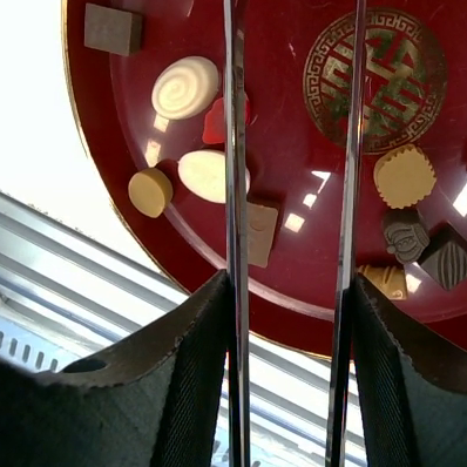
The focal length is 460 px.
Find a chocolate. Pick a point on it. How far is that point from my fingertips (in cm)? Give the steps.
Where the fingertips would meet: at (289, 282), depth ≈ 14.9 cm
Chocolate: at (407, 238), depth ≈ 23.7 cm
Ahead = object depth − fingertip depth = 23.7 − 14.9 = 8.8 cm
Right of the fingertips ≈ 5.9 cm
Down from the fingertips ≈ -1.2 cm
Total distance = √(ahead² + right² + down²) = √(8.8² + 5.9² + (-1.2)²) = 10.7 cm
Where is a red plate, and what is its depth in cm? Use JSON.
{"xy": [462, 19], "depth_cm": 21.0}
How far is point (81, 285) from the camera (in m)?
0.30
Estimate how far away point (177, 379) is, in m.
0.07
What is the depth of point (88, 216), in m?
0.28
